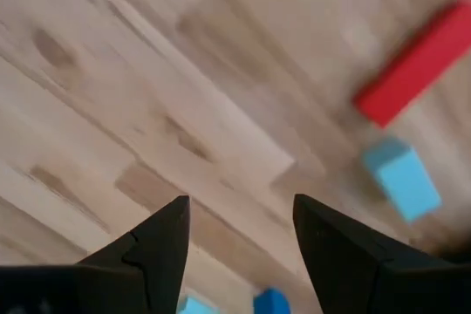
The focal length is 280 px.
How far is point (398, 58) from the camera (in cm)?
20.5
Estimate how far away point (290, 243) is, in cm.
28.7
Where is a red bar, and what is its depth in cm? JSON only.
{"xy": [421, 60], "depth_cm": 19.3}
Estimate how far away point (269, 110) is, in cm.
22.8
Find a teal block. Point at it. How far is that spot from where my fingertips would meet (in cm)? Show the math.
Where the fingertips would meet: pixel (245, 206), depth: about 10.9 cm
Teal block: pixel (400, 178), depth: about 21.5 cm
Forward = object depth - fingertip depth = 21.5 - 10.9 = 10.6 cm
Right of the fingertips: about 12.9 cm
Down from the fingertips: about -0.3 cm
Distance = sqrt(forward^2 + right^2 + down^2) = sqrt(10.6^2 + 12.9^2 + (-0.3)^2) = 16.7 cm
